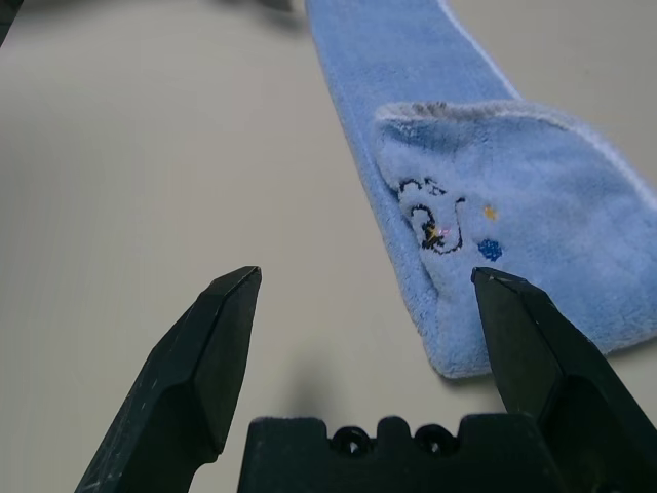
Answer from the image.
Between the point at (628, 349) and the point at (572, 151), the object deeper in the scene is the point at (572, 151).
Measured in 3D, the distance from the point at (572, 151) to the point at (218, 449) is 8 inches.
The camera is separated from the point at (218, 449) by 3 inches.
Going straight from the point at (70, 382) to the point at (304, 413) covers 4 inches.
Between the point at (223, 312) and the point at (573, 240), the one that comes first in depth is the point at (223, 312).
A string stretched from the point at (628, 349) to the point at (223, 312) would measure 7 inches.
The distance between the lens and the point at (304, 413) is 6 inches.
